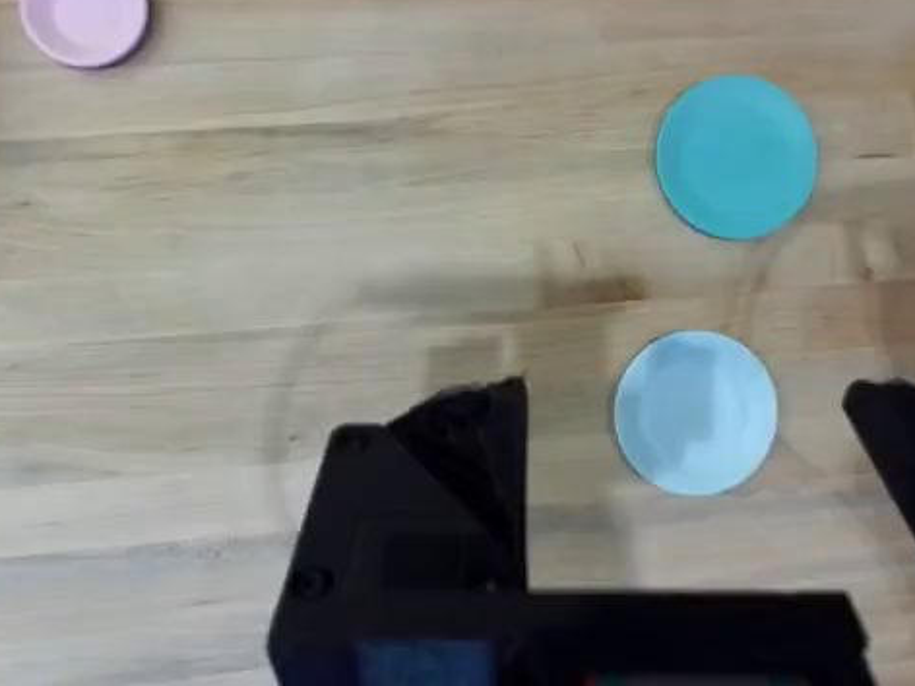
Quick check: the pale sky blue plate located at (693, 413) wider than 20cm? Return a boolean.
false
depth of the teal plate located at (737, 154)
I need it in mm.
approximately 497mm
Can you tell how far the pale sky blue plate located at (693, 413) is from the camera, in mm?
approximately 493mm
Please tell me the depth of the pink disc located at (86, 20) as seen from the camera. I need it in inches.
approximately 18.5in
